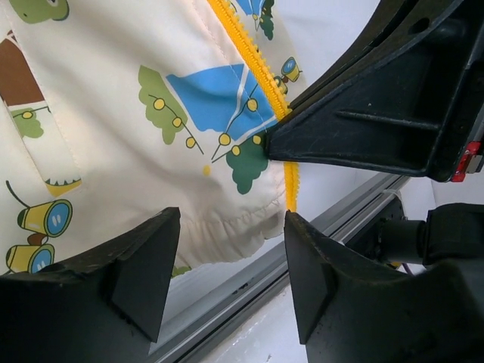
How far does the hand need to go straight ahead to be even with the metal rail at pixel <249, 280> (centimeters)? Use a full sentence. In the pointing direction, the distance still to close between the jaws and the metal rail at pixel <249, 280> is 2.9 cm.
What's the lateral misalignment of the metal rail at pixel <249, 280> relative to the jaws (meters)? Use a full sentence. The side-to-side move that centers the gripper on the metal rail at pixel <249, 280> is 0.013 m right.
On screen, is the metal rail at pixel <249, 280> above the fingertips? No.
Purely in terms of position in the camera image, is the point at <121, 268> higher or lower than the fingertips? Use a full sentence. The point at <121, 268> is lower in the camera image.
